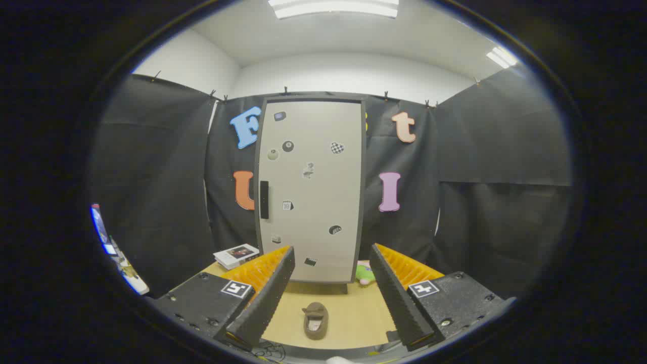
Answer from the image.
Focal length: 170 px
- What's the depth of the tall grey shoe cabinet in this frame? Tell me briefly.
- The tall grey shoe cabinet lies at roughly 58.5 cm from the camera.
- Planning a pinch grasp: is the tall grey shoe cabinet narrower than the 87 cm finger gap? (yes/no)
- yes
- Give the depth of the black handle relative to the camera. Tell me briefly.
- In camera coordinates, the black handle has a depth of 57.5 cm.
